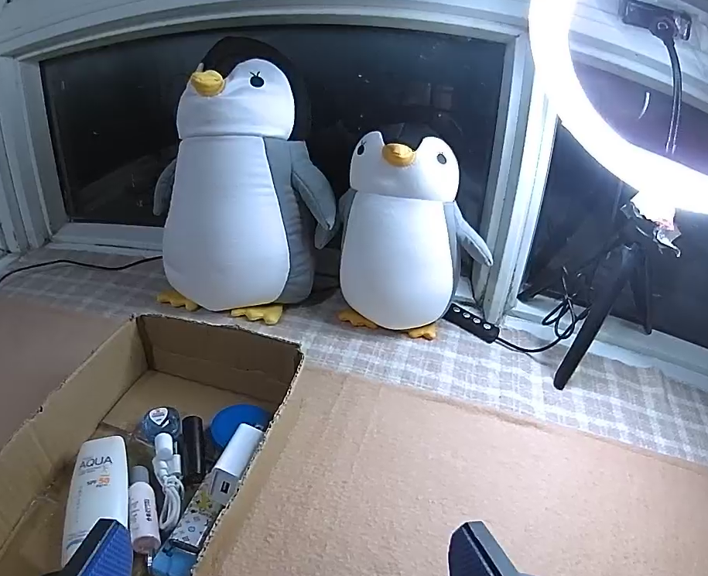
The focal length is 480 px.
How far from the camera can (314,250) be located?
53.1 cm

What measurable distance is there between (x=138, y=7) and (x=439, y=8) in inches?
12.92

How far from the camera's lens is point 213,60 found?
1.449 ft

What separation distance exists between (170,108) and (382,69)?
284 millimetres

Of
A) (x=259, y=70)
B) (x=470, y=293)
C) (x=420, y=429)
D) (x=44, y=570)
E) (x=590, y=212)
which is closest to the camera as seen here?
(x=44, y=570)

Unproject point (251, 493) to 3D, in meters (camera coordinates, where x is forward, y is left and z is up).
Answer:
(0.296, 0.069, -0.138)

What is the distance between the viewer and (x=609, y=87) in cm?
42.9

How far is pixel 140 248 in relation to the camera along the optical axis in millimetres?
665

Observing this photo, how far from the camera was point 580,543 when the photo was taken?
0.30m

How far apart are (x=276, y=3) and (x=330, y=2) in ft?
0.18

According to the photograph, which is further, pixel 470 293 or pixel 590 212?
pixel 470 293

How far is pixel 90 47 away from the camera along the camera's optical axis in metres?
0.54

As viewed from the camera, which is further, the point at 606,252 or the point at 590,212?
the point at 590,212

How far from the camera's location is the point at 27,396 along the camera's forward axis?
0.39 m

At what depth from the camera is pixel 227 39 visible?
449 mm

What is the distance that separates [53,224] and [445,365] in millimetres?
660

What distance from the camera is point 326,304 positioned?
1.839 feet

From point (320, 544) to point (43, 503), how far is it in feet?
0.71

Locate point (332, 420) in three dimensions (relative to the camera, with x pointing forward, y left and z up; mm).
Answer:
(397, 18, -112)

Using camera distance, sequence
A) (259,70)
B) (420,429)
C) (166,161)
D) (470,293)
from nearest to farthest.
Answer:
1. (420,429)
2. (259,70)
3. (470,293)
4. (166,161)

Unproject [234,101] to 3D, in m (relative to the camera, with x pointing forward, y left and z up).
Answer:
(0.438, 0.109, 0.189)

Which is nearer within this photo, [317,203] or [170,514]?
[170,514]

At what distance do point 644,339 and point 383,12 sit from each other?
48.8cm
